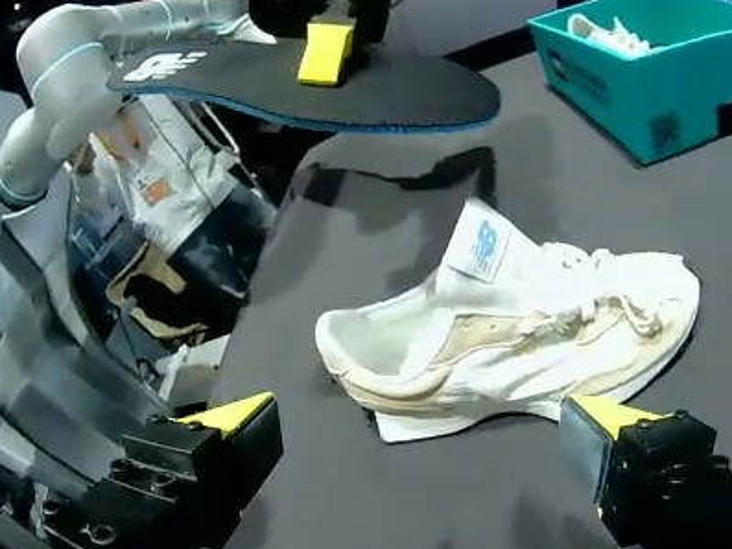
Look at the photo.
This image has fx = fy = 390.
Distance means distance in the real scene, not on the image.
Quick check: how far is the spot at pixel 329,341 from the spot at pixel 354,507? ~14.9 centimeters
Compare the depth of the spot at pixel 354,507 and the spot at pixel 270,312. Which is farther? the spot at pixel 270,312
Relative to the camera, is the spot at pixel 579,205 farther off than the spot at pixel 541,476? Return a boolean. true
